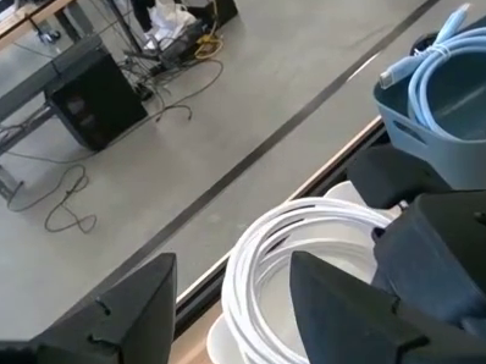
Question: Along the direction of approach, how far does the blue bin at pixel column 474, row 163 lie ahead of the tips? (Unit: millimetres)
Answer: approx. 233 mm

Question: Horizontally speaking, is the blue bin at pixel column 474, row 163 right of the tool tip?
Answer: yep

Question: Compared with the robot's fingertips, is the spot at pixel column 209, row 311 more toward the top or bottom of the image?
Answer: bottom

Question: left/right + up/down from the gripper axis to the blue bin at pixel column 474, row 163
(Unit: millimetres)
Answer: right 231 mm; down 32 mm

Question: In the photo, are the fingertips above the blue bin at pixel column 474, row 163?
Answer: nope

